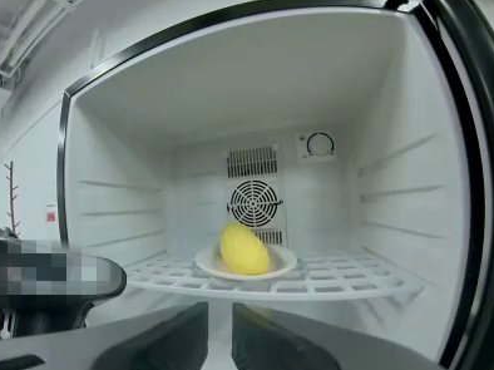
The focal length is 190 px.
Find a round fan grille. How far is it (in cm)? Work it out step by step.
Pixel: (253, 205)
Opposite edges: (234, 193), (275, 214)
Span in the image = sqrt((275 - 234)^2 + (214 - 193)^2) = 46 px
Real span: about 8.0 cm
Depth = focal length * real span / span in the image = 190 * 8.0 / 46 = 33.0 cm
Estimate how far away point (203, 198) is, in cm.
35.3
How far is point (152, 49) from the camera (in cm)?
14.3
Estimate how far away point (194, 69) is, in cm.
17.0
